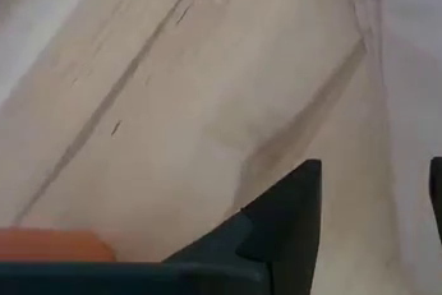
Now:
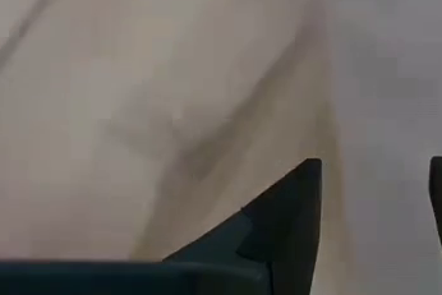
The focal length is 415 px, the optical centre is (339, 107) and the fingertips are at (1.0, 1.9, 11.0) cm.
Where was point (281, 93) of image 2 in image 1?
[339, 97]
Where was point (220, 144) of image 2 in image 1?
[287, 140]
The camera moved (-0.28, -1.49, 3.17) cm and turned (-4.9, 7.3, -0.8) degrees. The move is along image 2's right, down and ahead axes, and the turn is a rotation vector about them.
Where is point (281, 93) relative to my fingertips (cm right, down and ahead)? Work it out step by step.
In image 1: (339, 97)
Lens distortion: small
Corrected for the turn = (339, 97) rotated by (4.9, -7.3, 0.8) degrees = (286, 61)
Parallax in y = 61 − 93 = -32 px
Pixels from centre = 61 − 107 = -46 px
Depth = (focal length × move down − pixels from centre × move ahead) / parallax = (415 × (-1.49) − (-46) × 3.17) / (-32) = (-618.35 − (-145.82)) / (-32) = -472.53 / (-32) = 14.8 cm
Right of the camera = (x − centre x) × depth / focal length = (281 − 339) × 14.8 / 415 = -2.1 cm
Down from the camera = (y − centre y) × depth / focal length = (93 − 107) × 14.8 / 415 = -0.5 cm
Offset = (right, down, depth) − fingertips = (-2.1, -0.5, 14.8) − (1.0, 1.9, 11.0) = (-3.1, -2.4, 3.8) cm
Between the fingers? no
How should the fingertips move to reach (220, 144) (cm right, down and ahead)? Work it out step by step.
In image 1: (287, 140)
Lens distortion: small
Corrected for the turn = (287, 140) rotated by (4.9, -7.3, 0.8) degrees = (232, 104)
Parallax in y = 104 − 144 = -40 px
Pixels from centre = 104 − 107 = -3 px
Depth = (focal length × move down − pixels from centre × move ahead) / parallax = (415 × (-1.49) − (-3) × 3.17) / (-40) = (-618.35 − (-9.51)) / (-40) = -608.84 / (-40) = 15.2 cm
Right of the camera = (x − centre x) × depth / focal length = (220 − 339) × 15.2 / 415 = -4.4 cm
Down from the camera = (y − centre y) × depth / focal length = (144 − 107) × 15.2 / 415 = 1.4 cm
Offset = (right, down, depth) − fingertips = (-4.4, 1.4, 15.2) − (1.0, 1.9, 11.0) = (-5.4, -0.5, 4.2) cm
Between the fingers? no
